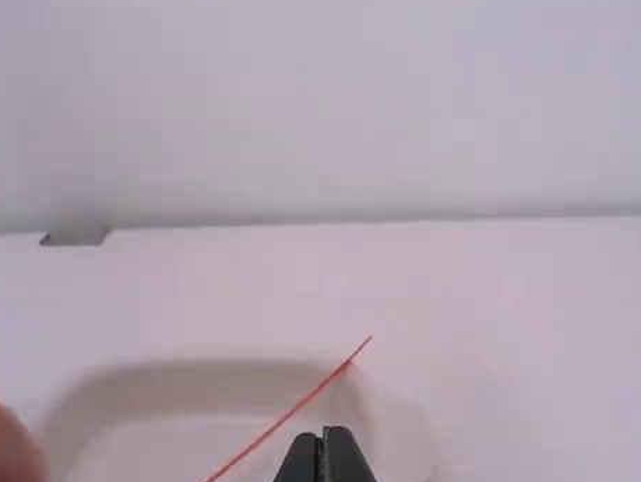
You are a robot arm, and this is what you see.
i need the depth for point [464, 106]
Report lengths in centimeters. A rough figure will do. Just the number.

55

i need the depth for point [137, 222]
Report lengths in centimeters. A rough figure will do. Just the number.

60

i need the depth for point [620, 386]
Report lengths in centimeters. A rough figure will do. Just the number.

37

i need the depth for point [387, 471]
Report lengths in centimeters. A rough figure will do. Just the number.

27

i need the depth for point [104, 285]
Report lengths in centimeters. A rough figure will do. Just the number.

49

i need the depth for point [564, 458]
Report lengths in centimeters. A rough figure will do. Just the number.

32

